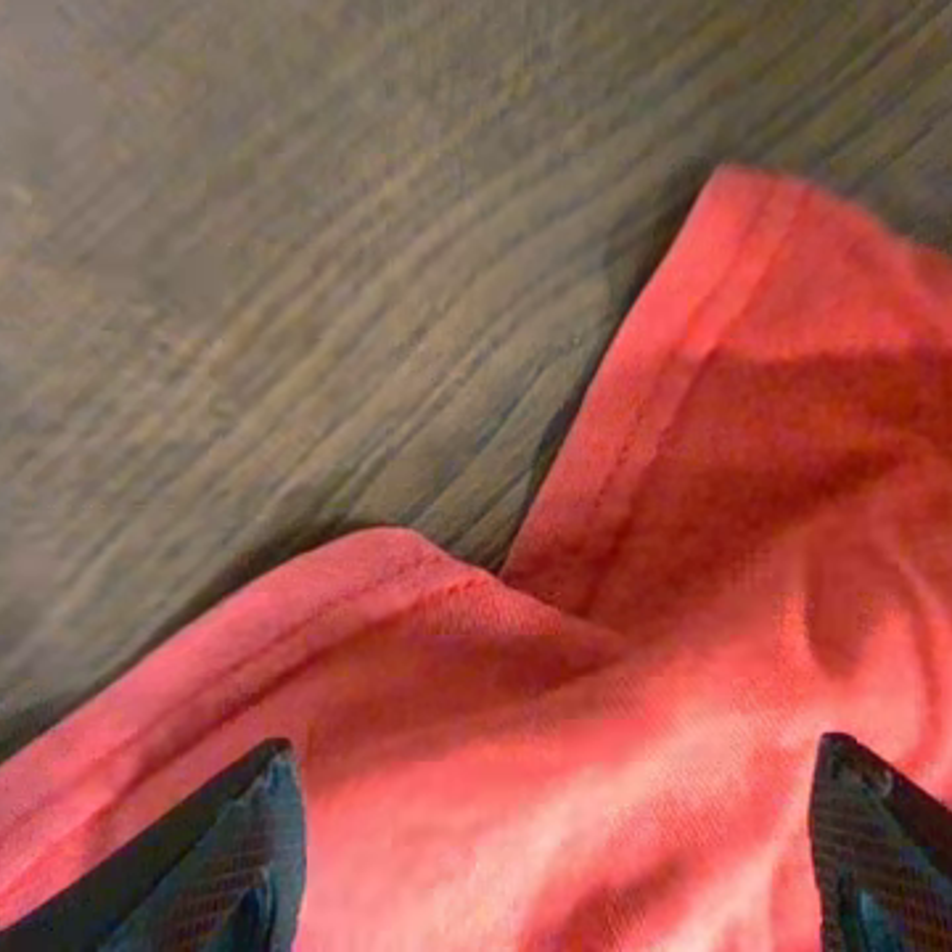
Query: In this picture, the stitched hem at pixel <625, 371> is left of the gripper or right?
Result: Right.
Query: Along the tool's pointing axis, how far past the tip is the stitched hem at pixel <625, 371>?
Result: About 5.9 centimeters.
